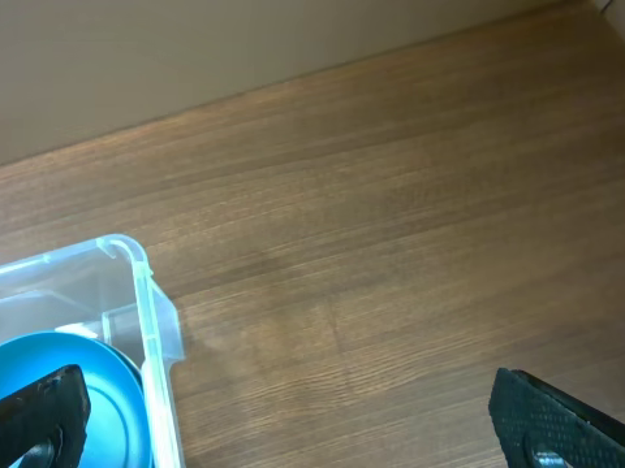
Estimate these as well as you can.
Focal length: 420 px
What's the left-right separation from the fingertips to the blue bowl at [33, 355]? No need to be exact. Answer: 24 centimetres left
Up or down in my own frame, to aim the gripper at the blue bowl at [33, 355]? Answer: down
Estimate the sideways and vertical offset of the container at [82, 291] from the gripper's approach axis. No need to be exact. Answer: 19 centimetres left and 13 centimetres down
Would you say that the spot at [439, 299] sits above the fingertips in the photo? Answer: yes
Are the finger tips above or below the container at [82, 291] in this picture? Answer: below
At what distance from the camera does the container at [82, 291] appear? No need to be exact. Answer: ~37 centimetres
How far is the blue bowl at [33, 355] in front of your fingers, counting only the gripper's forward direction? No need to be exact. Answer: ~22 centimetres
